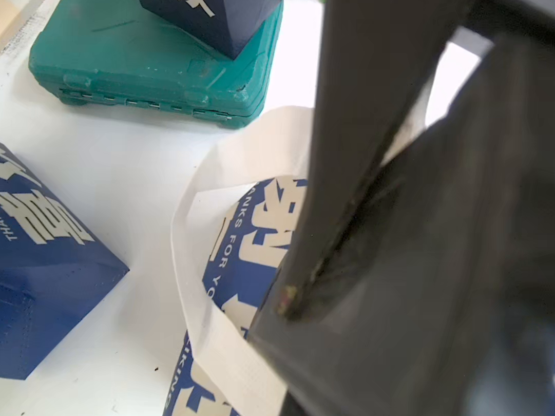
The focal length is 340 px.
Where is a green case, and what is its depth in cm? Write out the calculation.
Pixel: (107, 54)
Opposite edges: (52, 15), (267, 82)
Apparent size = √((267 - 52)² + (82 - 15)²) = 225 px
Actual size ≈ 24.1 cm
Distance = focal length × actual size / apparent size = 340 × 24.1 / 225 = 36.4 cm
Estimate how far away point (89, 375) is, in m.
0.300
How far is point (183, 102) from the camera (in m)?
0.361
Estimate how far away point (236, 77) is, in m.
0.356
